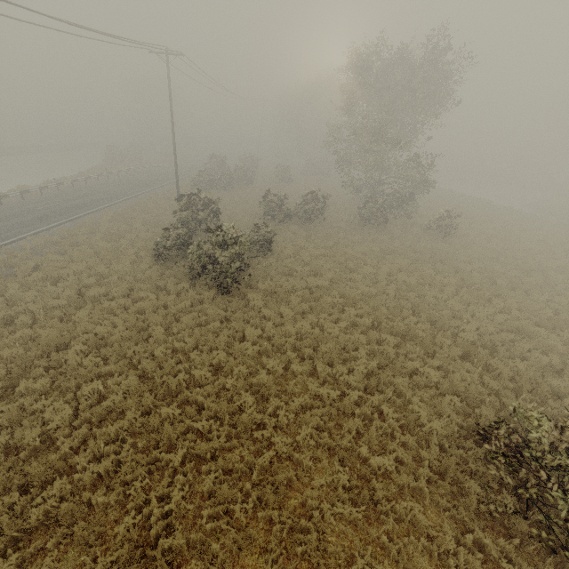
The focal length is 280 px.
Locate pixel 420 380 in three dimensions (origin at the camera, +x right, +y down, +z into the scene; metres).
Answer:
(4.59, 3.27, 9.63)

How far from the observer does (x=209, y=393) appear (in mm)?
8906

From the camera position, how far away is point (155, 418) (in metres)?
7.71

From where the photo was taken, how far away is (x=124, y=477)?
6.50 m

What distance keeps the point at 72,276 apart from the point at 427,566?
16723 millimetres

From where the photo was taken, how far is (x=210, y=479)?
679 cm

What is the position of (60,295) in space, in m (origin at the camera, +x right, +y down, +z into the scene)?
(-9.64, 0.48, 12.27)

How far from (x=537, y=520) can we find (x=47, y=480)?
11.4 m

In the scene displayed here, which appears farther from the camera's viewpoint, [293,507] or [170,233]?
[170,233]

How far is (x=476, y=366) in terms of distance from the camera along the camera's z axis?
10266mm

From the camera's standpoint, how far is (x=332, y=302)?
13719 millimetres

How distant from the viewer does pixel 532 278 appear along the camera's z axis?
17.1 m

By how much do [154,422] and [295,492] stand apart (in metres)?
4.13

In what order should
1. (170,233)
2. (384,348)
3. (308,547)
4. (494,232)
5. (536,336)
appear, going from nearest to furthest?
(308,547)
(384,348)
(536,336)
(170,233)
(494,232)

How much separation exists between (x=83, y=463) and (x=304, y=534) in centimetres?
536

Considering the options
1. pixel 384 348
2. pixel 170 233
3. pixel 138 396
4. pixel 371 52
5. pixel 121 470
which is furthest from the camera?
pixel 371 52

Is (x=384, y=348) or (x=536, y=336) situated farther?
(x=536, y=336)

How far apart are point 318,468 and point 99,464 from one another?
17.1 ft

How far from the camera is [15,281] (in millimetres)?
13445

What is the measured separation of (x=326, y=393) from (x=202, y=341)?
4795 mm

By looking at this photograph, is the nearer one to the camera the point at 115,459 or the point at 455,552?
the point at 455,552

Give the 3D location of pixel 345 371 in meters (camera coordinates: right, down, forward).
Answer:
(2.08, 2.97, 9.73)
